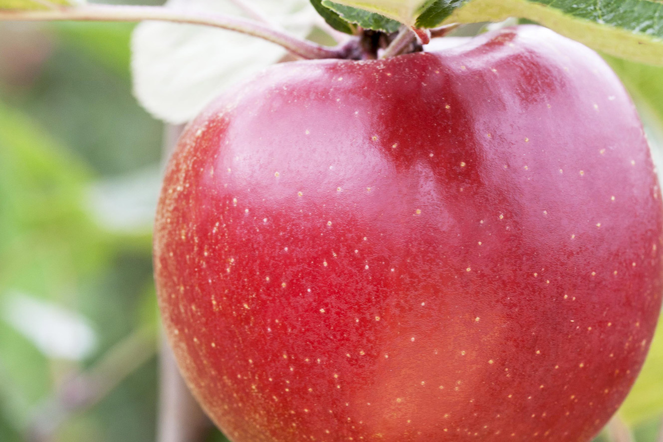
**Can you tell how far the red apple is from the camera? I need it in cm.**
20.4

